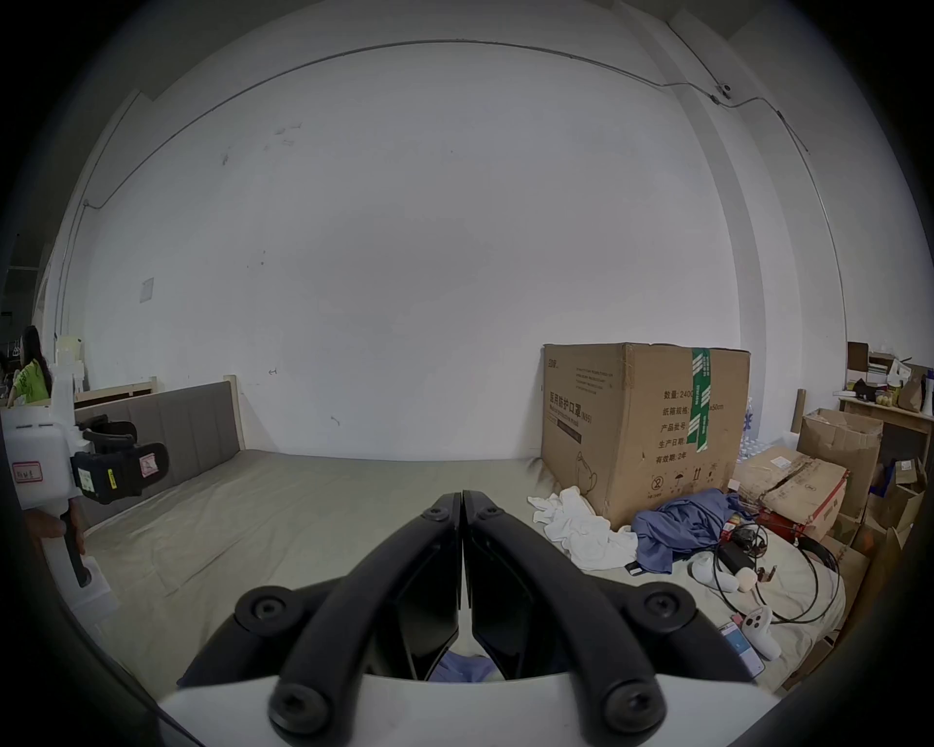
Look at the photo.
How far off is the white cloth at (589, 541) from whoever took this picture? 51.8 cm
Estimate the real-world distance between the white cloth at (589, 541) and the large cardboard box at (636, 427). 28.2 cm
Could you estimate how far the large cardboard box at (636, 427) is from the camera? 55.2 cm
